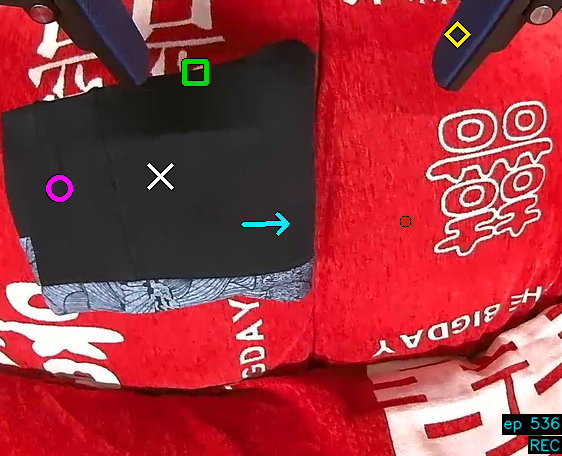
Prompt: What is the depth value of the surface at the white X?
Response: 23.6 cm

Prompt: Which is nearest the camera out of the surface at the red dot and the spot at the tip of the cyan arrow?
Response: the spot at the tip of the cyan arrow

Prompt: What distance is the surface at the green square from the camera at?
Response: 22.3 cm

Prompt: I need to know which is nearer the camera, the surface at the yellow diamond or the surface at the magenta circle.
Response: the surface at the yellow diamond

